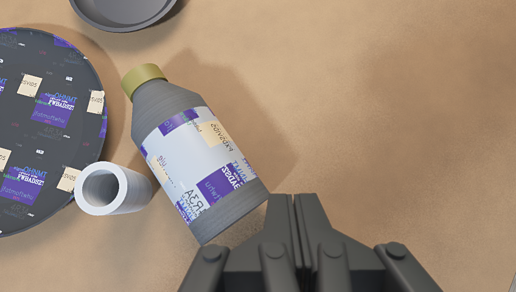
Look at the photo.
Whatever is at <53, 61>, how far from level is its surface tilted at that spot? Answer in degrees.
19 deg

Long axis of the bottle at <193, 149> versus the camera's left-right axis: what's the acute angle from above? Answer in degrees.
55 deg

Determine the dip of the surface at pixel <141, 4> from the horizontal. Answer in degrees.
0 deg

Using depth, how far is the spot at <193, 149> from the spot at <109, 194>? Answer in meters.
0.083 metres

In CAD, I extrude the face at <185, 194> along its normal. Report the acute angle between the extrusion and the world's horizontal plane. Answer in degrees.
58 deg

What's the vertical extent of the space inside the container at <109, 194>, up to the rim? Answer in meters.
0.047 metres

